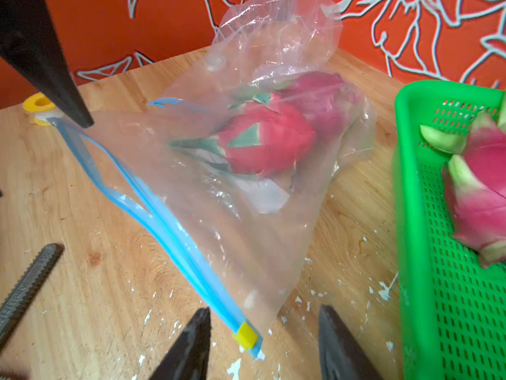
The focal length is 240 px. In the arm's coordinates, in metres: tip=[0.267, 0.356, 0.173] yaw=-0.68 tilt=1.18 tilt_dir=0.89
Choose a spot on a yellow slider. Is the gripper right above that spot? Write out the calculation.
Yellow slider: at (245, 334)
Going straight down, the gripper lands at: (263, 368)
Gap right in the picture ≈ -0.013 m
Gap up in the picture ≈ 0.010 m
Picture right, in the arm's axes = (cos(yaw), sin(yaw)) = (cos(-0.68), sin(-0.68)) = (0.778, -0.629)
Picture up, in the arm's axes = (-sin(yaw), cos(yaw)) = (0.629, 0.778)
Move = gap right · picture right + gap up · picture up = -0.013 · (0.778, -0.629) + 0.010 · (0.629, 0.778) = (-0.004, 0.016) m
New position = tip + move = (0.267, 0.356) + (-0.004, 0.016) = (0.263, 0.372) m
Length of the move = √((-0.004)² + 0.016²) = 0.016 m
Lined up (within 0.02 m)? 0.016 < 0.02, so yes
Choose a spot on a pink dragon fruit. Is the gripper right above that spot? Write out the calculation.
Pink dragon fruit: at (267, 140)
Going straight down, the gripper lands at: (263, 368)
Gap right in the picture ≈ 0.000 m
Gap up in the picture ≈ 0.189 m
Picture right, in the arm's axes = (cos(yaw), sin(yaw)) = (cos(-0.68), sin(-0.68)) = (0.778, -0.629)
Picture up, in the arm's axes = (-sin(yaw), cos(yaw)) = (0.629, 0.778)
Move = gap right · picture right + gap up · picture up = 0.000 · (0.778, -0.629) + 0.189 · (0.629, 0.778) = (0.119, 0.147) m
New position = tip + move = (0.267, 0.356) + (0.119, 0.147) = (0.386, 0.503) m
Length of the move = √(0.119² + 0.147²) = 0.189 m
Lined up (within 0.02 m)? 0.189 ≥ 0.02, so no
